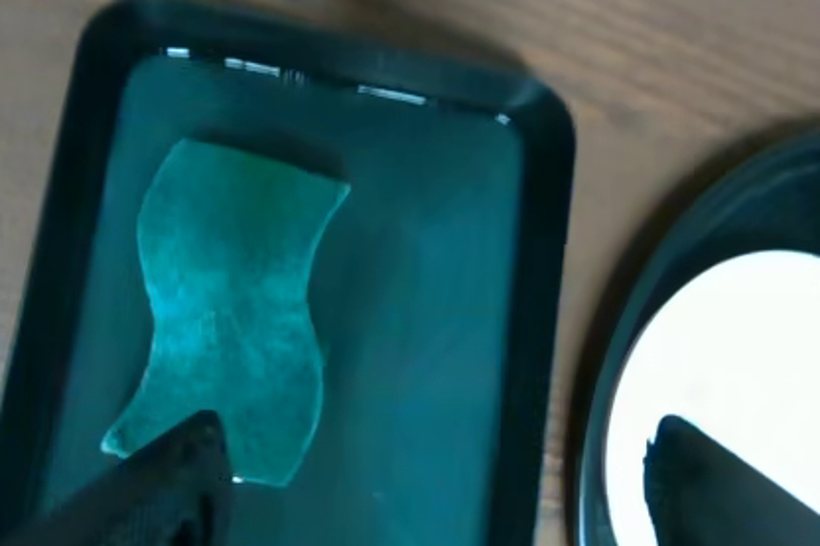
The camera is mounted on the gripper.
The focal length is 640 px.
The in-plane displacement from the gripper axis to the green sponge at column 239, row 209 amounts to 0.072 m left and 0.026 m down.
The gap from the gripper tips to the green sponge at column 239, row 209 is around 0.159 m.
